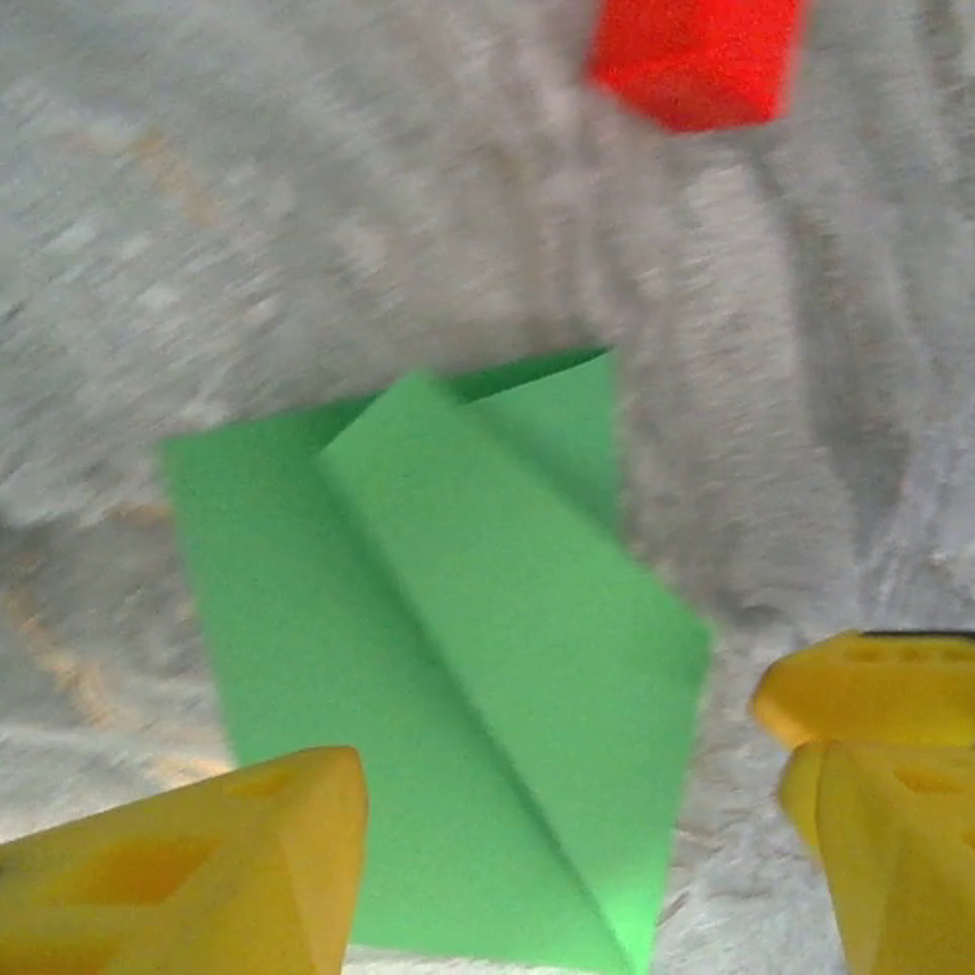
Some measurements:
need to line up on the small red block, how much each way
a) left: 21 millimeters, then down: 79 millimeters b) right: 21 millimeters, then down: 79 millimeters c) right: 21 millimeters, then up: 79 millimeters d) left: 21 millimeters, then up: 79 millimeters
c
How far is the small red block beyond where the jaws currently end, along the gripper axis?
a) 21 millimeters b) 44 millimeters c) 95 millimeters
c
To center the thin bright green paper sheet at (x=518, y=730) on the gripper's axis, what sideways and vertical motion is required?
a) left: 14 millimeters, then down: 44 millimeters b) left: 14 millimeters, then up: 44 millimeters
a
